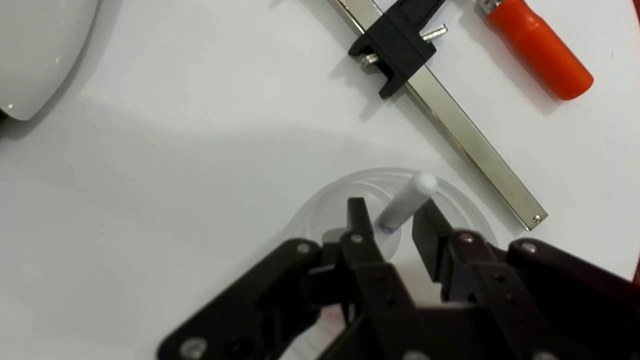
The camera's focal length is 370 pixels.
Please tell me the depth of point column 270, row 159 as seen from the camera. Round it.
25 cm
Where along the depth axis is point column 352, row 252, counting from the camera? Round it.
12 cm
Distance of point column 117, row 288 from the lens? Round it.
25 cm
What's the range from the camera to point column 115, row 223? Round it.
25 cm
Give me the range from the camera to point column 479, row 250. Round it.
12 cm
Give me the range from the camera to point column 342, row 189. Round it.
26 cm
